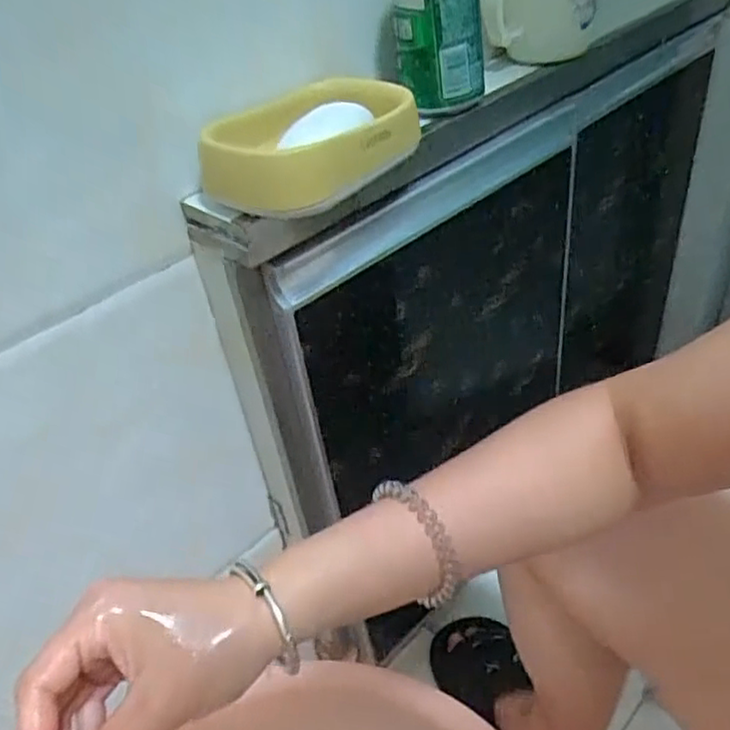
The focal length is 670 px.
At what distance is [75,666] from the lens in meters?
0.277

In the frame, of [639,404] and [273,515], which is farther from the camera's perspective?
[273,515]

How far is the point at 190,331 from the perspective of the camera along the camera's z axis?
0.488m

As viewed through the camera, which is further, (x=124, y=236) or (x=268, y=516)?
(x=268, y=516)

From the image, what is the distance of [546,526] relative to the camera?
0.353 m

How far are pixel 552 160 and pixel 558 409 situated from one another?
299 millimetres

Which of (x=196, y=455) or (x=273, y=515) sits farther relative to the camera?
(x=273, y=515)

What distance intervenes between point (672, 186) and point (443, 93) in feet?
1.444

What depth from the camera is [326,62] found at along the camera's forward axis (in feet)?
2.246

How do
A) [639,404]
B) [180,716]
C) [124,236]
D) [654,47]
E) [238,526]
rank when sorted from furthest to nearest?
1. [654,47]
2. [238,526]
3. [124,236]
4. [639,404]
5. [180,716]

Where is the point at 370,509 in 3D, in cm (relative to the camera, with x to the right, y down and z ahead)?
(0.3, 7.5, 34.4)

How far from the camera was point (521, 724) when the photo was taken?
2.235ft

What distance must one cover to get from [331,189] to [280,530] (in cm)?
36.3

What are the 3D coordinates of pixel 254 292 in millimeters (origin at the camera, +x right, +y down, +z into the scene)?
(-73, -48, 443)

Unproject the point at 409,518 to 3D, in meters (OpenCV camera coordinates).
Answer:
(0.022, 0.077, 0.334)

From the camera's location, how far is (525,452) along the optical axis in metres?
0.364

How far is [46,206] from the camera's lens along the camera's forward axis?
400mm

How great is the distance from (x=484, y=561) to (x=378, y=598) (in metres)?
0.058

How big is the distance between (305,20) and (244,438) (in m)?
0.379

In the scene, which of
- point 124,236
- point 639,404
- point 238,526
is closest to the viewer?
point 639,404

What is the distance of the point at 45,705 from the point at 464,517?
0.645 feet

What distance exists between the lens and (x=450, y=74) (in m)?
0.486

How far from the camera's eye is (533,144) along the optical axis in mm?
565
